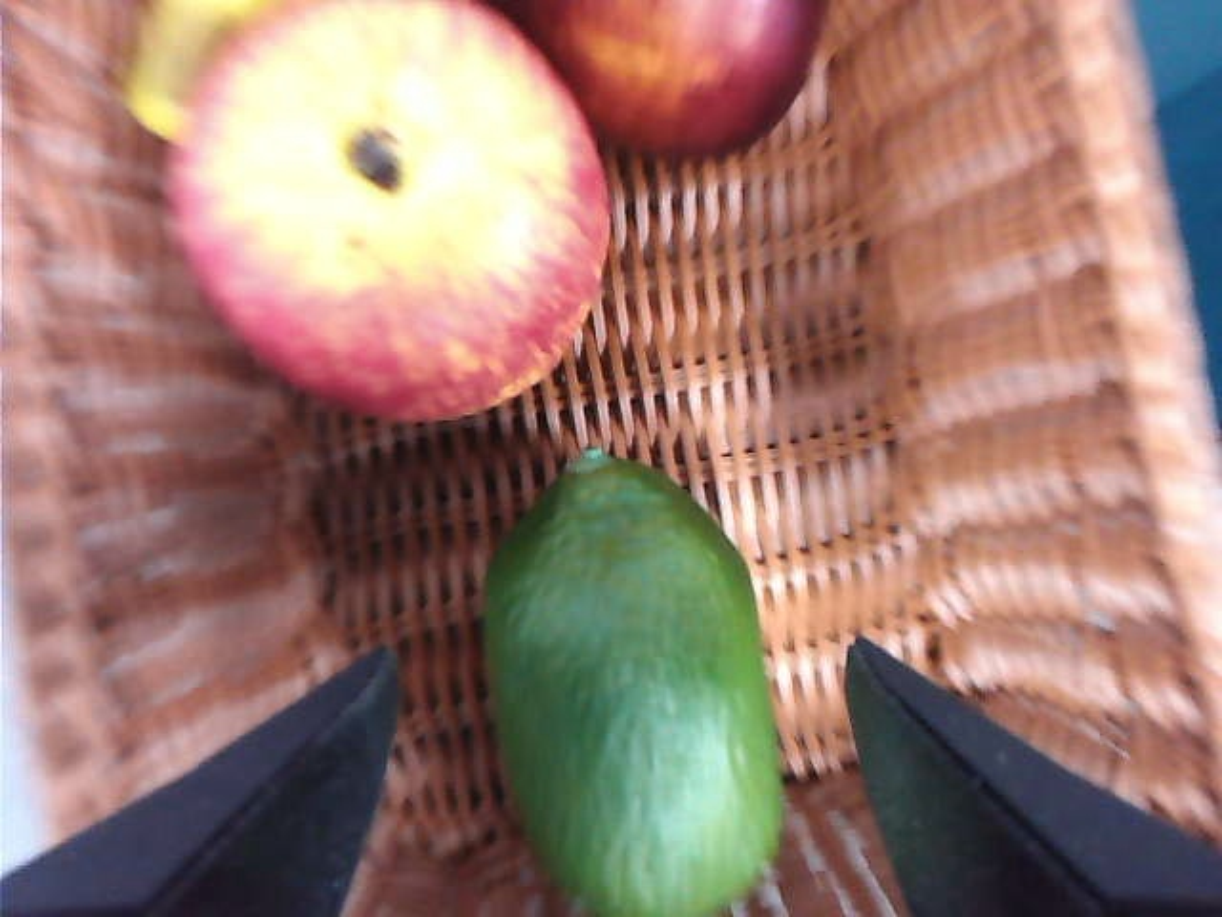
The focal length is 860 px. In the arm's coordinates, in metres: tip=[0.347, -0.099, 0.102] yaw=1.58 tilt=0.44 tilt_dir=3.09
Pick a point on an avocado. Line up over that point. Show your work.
Avocado: at (621, 629)
Spot straight below the gripper: (629, 652)
Offset right in the image: about -0.001 m
Offset up in the image: about 0.003 m
Image right, in the arm's axes = (cos(yaw), sin(yaw)) = (cos(1.58), sin(1.58)) = (-0.009, 1.000)
Image up, in the arm's axes = (-sin(yaw), cos(yaw)) = (-1.000, -0.009)
Move = offset right * image right + offset up * image up = -0.001 * (-0.009, 1.000) + 0.003 * (-1.000, -0.009) = (-0.003, -0.001) m
Goal = tip + move = (0.347, -0.099) + (-0.003, -0.001) = (0.344, -0.100) m
Distance to move = sqrt((-0.003)^2 + (-0.001)^2) = 0.003 m
Lined up before moving (within 0.02 m)? 0.003 < 0.02, so yes
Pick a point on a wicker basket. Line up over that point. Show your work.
Wicker basket: at (892, 329)
Spot straight below the gripper: (629, 652)
Offset right in the image: about 0.062 m
Offset up in the image: about 0.064 m
Image right, in the arm's axes = (cos(yaw), sin(yaw)) = (cos(1.58), sin(1.58)) = (-0.009, 1.000)
Image up, in the arm's axes = (-sin(yaw), cos(yaw)) = (-1.000, -0.009)
Move = offset right * image right + offset up * image up = 0.062 * (-0.009, 1.000) + 0.064 * (-1.000, -0.009) = (-0.065, 0.061) m
Goal = tip + move = (0.347, -0.099) + (-0.065, 0.061) = (0.282, -0.038) m
Distance to move = sqrt((-0.065)^2 + 0.061^2) = 0.089 m
Lined up before moving (within 0.02 m)? 0.089 >= 0.02, so no
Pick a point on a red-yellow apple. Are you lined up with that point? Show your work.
Red-yellow apple: at (388, 186)
Spot straight below the gripper: (629, 652)
Offset right in the image: about -0.034 m
Offset up in the image: about 0.069 m
Image right, in the arm's axes = (cos(yaw), sin(yaw)) = (cos(1.58), sin(1.58)) = (-0.009, 1.000)
Image up, in the arm's axes = (-sin(yaw), cos(yaw)) = (-1.000, -0.009)
Move = offset right * image right + offset up * image up = -0.034 * (-0.009, 1.000) + 0.069 * (-1.000, -0.009) = (-0.069, -0.035) m
Goal = tip + move = (0.347, -0.099) + (-0.069, -0.035) = (0.278, -0.134) m
Distance to move = sqrt((-0.069)^2 + (-0.035)^2) = 0.077 m
Lined up (within 0.02 m)? 0.077 >= 0.02, so no
